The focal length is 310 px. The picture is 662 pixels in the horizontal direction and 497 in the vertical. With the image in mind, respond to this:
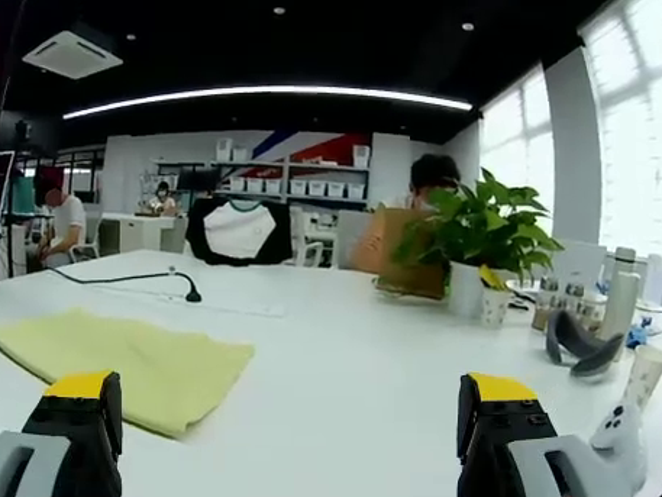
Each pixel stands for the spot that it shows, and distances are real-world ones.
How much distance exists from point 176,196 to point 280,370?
15.654 feet

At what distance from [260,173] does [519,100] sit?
4.29 metres

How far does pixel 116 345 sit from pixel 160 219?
367.3cm

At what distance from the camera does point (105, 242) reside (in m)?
3.05

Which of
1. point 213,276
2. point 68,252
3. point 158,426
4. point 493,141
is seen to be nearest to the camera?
point 158,426

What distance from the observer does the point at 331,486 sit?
19.6cm

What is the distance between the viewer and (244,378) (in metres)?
0.35

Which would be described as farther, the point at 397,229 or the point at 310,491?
the point at 397,229

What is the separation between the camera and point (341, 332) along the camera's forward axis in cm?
55.8

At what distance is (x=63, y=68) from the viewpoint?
6.400 ft

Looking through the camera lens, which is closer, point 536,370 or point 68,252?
point 536,370

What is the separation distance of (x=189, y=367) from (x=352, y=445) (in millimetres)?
230

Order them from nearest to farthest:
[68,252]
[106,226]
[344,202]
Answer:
[68,252] → [106,226] → [344,202]

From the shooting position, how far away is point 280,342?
0.48 meters

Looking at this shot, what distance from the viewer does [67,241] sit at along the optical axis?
167.4 centimetres

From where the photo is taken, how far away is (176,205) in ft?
13.78

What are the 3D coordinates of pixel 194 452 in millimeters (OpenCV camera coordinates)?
(-113, 183, 206)

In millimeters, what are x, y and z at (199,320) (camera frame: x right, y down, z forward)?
(-242, 137, 520)

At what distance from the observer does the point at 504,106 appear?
3066 mm

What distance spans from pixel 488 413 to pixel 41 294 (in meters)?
0.78

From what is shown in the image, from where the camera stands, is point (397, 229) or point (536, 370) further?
point (397, 229)

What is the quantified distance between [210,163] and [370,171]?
2913 mm

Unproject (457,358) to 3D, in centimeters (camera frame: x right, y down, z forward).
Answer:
(21.6, 18.3, 46.1)
